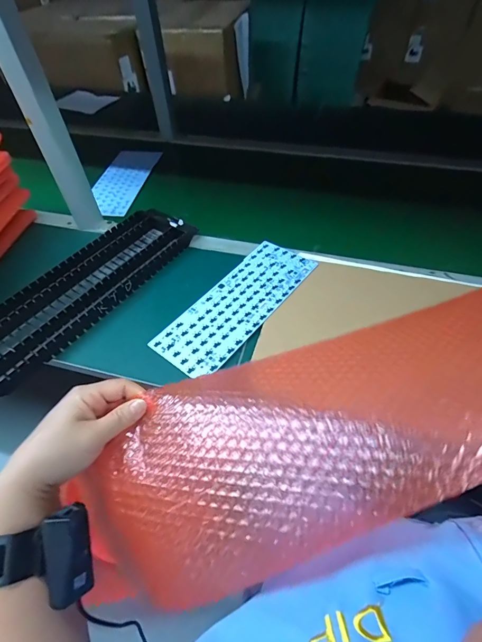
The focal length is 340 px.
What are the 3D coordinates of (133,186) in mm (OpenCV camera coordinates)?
(-264, -333, 835)

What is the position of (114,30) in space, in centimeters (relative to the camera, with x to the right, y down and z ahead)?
(-54.6, -126.0, 146.8)

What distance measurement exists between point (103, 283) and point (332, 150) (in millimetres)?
688

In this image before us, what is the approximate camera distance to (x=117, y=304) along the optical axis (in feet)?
1.93

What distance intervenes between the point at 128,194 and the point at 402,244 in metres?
0.92

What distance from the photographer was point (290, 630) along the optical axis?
0.21 meters

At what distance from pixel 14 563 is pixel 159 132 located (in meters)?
1.02

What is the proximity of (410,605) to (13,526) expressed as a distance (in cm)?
29.2

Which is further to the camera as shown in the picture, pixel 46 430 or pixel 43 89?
pixel 43 89

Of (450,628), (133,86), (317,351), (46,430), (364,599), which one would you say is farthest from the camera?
(133,86)

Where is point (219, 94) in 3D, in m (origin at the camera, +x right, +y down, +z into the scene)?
(-0.092, -0.952, 1.422)

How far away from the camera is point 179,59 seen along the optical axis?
1.40 meters

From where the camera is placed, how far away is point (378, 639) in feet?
0.61

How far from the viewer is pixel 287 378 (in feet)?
1.05

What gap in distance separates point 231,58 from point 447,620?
1.79 m

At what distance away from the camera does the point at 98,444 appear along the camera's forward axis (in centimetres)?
30.7

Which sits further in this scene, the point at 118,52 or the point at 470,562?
the point at 118,52

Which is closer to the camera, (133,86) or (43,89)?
(43,89)

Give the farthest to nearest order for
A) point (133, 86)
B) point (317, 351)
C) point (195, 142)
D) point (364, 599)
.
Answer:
point (133, 86)
point (195, 142)
point (317, 351)
point (364, 599)

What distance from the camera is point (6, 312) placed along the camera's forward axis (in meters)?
0.55

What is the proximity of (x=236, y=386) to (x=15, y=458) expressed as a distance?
196mm

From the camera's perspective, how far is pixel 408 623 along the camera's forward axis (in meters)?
0.19

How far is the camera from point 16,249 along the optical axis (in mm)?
698
